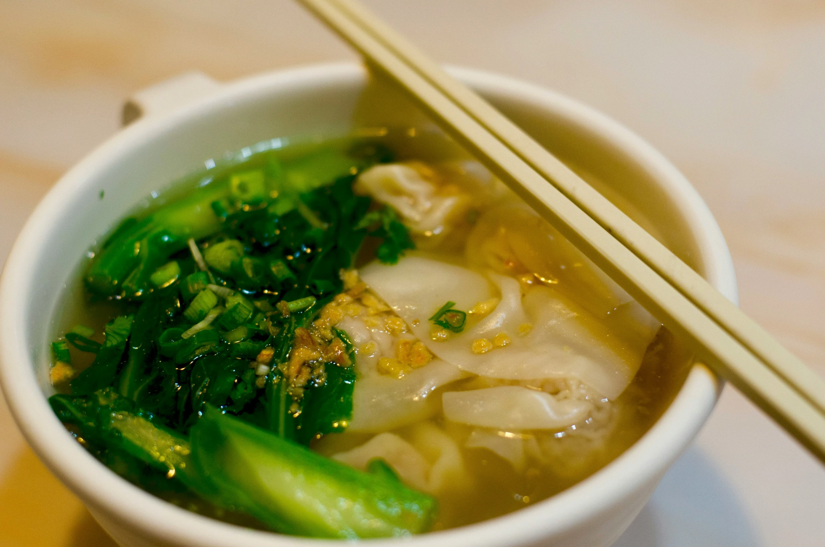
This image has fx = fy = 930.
What distance separates the submerged dumpling located at (513, 318) from the green vegetable stalk located at (301, 486), in centimetres? Reply in plain English.
Answer: I get 6.2 cm.
For this photo, is the green vegetable stalk located at (301, 486) or the submerged dumpling located at (513, 318) closer to the camera? Reply in plain English.
Answer: The closer one is the green vegetable stalk.
Depth ordering question: the spot at (301, 80) in front of the spot at (371, 304) relative to the camera? True or false?
Answer: False
Report the point-to-point distance between the spot at (371, 304) and the spot at (140, 139). Report lengths in centimetres. Reply in plain English.
Answer: Around 6.7 cm, point to point.
